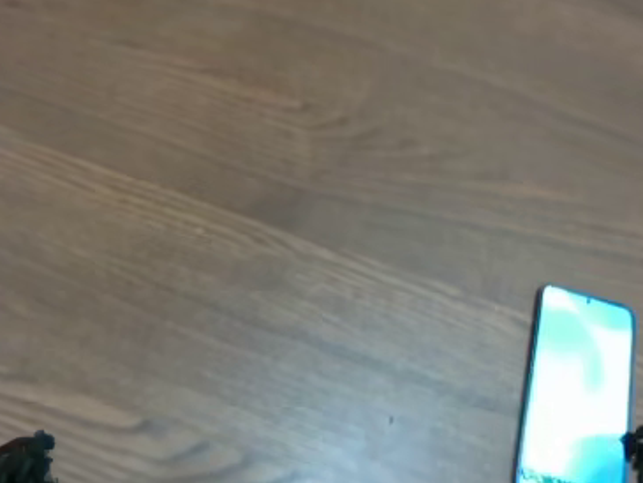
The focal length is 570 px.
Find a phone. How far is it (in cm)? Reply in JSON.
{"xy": [569, 471], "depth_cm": 38.8}
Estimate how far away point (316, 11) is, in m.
0.528
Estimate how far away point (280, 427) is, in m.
0.378
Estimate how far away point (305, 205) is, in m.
0.446
